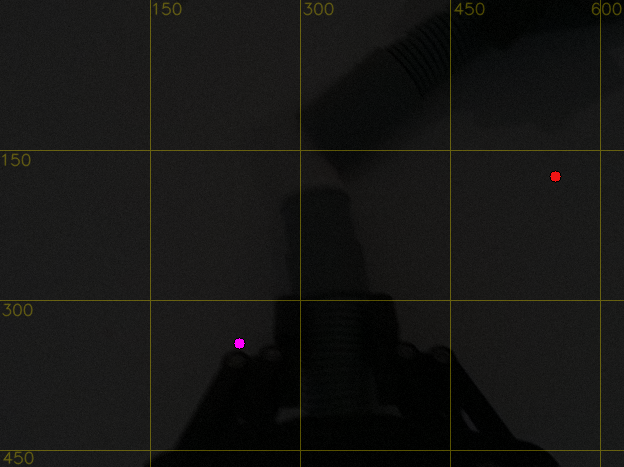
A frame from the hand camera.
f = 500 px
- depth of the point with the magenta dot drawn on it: 210 millimeters.
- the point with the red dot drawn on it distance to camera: 185 millimeters.
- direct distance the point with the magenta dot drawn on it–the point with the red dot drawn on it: 143 millimeters.
